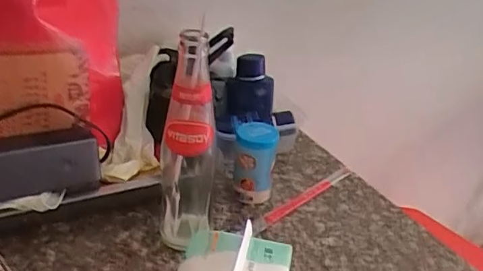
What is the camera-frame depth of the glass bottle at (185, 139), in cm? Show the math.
Opposite edges: (186, 28), (186, 248)
Physical size across the view ≈ 21.6 cm
Size in the image = 248 - 28 = 220 px
Focal length ≈ 500 px
Depth = focal length × physical size / size in the image = 500 × 21.6 / 220 = 49.1 cm
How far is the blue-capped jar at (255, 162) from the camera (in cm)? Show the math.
Opposite edges: (257, 121), (254, 204)
Physical size across the view ≈ 10.0 cm
Size in the image = √((257 - 254)² + (204 - 121)²) = 83 px
Depth = focal length × physical size / size in the image = 500 × 10.0 / 83 = 60.2 cm
